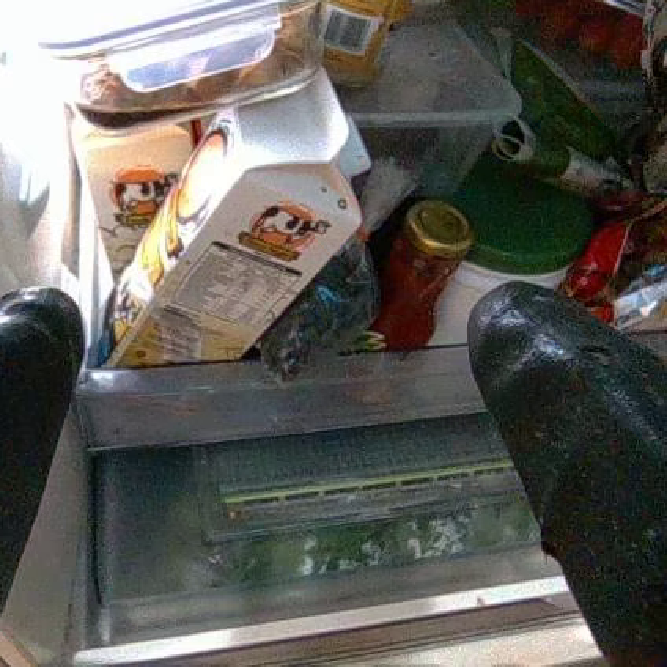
Measured from the camera, what are the coordinates of the gold lid along x right, y up, z backward? Please use millimeters.

(108, 33, -349)

